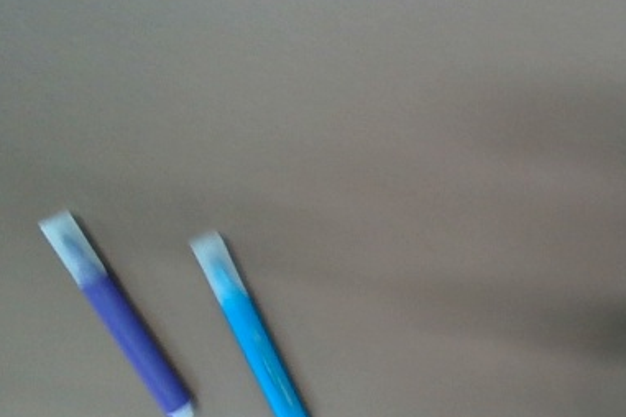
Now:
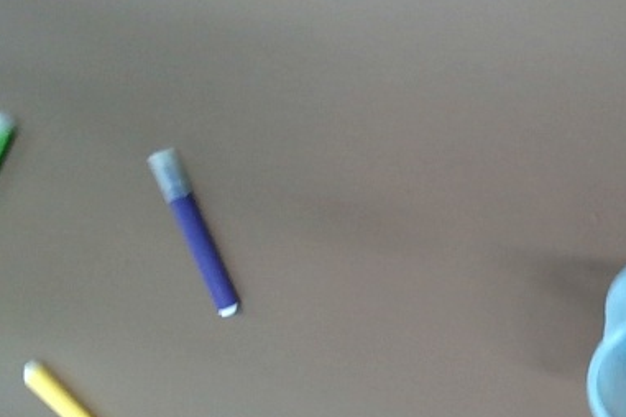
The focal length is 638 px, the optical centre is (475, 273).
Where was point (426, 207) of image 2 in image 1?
[458, 267]
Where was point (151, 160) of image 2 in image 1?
[41, 235]
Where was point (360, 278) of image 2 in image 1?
[369, 362]
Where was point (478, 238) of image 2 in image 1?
[531, 300]
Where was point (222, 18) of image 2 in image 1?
[132, 26]
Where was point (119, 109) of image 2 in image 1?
out of view
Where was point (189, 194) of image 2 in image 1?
[107, 277]
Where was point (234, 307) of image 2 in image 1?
[190, 416]
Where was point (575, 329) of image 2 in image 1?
out of view
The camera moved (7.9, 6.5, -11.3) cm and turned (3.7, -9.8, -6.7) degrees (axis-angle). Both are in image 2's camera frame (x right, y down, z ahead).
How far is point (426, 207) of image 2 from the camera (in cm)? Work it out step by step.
In image 1: (458, 267)
Lens distortion: small
Without the rotation = (458, 267) rotated by (-3.7, 9.8, 6.7) degrees = (566, 313)
Shift in x = 566 - 426 = 140 px
Pixels from centre = 566 - 475 = 91 px
Depth = (focal length * move right - pixels from centre * move ahead) / shift = (638 * 7.9 - 91 * (-11.3)) / 140 = (5040.2 - (-1028.3)) / 140 = 6068.5 / 140 = 43.3 cm
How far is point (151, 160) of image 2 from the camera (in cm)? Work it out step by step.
In image 1: (41, 235)
Lens distortion: small
Without the rotation = (41, 235) rotated by (-3.7, 9.8, 6.7) degrees = (191, 238)
Shift in y = 238 - 160 = 78 px
Pixels from centre = 238 - 273 = -35 px
Depth = (focal length * move down - pixels from centre * move ahead) / shift = (638 * 6.5 - (-35) * (-11.3)) / 78 = (4147 - 395.5) / 78 = 3751.5 / 78 = 48.1 cm
